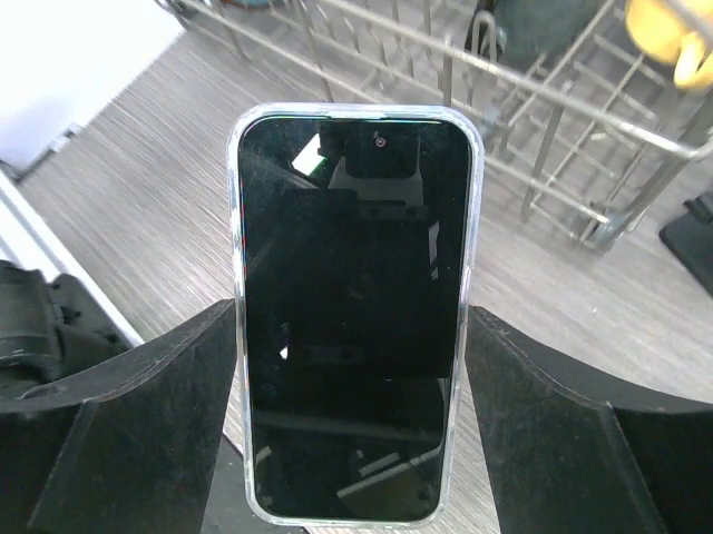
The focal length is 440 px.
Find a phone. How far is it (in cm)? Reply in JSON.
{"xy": [353, 313], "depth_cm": 13.9}
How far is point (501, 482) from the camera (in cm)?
11.2
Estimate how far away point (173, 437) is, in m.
0.098
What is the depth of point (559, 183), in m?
0.347
